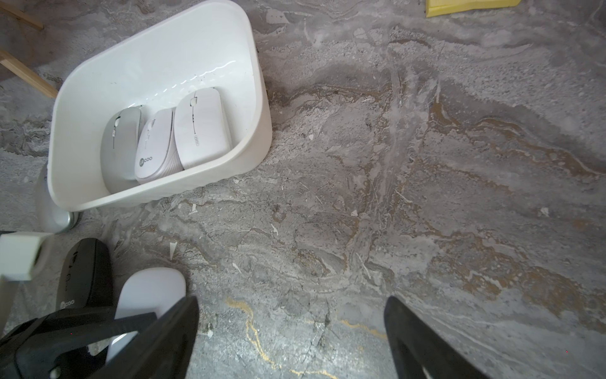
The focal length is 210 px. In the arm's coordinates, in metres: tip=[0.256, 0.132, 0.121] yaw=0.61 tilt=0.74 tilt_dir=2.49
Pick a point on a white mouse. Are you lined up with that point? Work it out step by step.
White mouse: pixel (150, 288)
Where the gripper would land, going straight down: (324, 273)
Gap right in the picture ≈ -0.177 m
Gap up in the picture ≈ -0.017 m
Picture right, in the arm's axes = (cos(yaw), sin(yaw)) = (cos(0.61), sin(0.61)) = (0.820, 0.573)
Picture up, in the arm's axes = (-sin(yaw), cos(yaw)) = (-0.573, 0.820)
Move = gap right × picture right + gap up × picture up = -0.177 × (0.820, 0.573) + (-0.017) × (-0.573, 0.820) = (-0.135, -0.115) m
New position = tip + move = (0.256, 0.132) + (-0.135, -0.115) = (0.121, 0.017) m
Length of the move = √((-0.135)² + (-0.115)²) = 0.177 m
Lined up (within 0.02 m)? 0.177 ≥ 0.02, so no
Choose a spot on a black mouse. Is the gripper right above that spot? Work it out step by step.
Black mouse: pixel (86, 275)
Where the gripper would land, going straight down: (324, 273)
Gap right in the picture ≈ -0.263 m
Gap up in the picture ≈ -0.009 m
Picture right, in the arm's axes = (cos(yaw), sin(yaw)) = (cos(0.61), sin(0.61)) = (0.820, 0.573)
Picture up, in the arm's axes = (-sin(yaw), cos(yaw)) = (-0.573, 0.820)
Move = gap right × picture right + gap up × picture up = -0.263 × (0.820, 0.573) + (-0.009) × (-0.573, 0.820) = (-0.211, -0.158) m
New position = tip + move = (0.256, 0.132) + (-0.211, -0.158) = (0.045, -0.026) m
Length of the move = √((-0.211)² + (-0.158)²) = 0.264 m
Lined up (within 0.02 m)? 0.264 ≥ 0.02, so no
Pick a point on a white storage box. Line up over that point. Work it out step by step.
White storage box: pixel (147, 65)
Where the gripper would land, going straight down: (324, 273)
Gap right in the picture ≈ -0.201 m
Gap up in the picture ≈ 0.221 m
Picture right, in the arm's axes = (cos(yaw), sin(yaw)) = (cos(0.61), sin(0.61)) = (0.820, 0.573)
Picture up, in the arm's axes = (-sin(yaw), cos(yaw)) = (-0.573, 0.820)
Move = gap right × picture right + gap up × picture up = -0.201 × (0.820, 0.573) + 0.221 × (-0.573, 0.820) = (-0.291, 0.066) m
New position = tip + move = (0.256, 0.132) + (-0.291, 0.066) = (-0.035, 0.198) m
Length of the move = √((-0.291)² + 0.066²) = 0.298 m
Already lined up (within 0.02 m)? 0.298 ≥ 0.02, so no
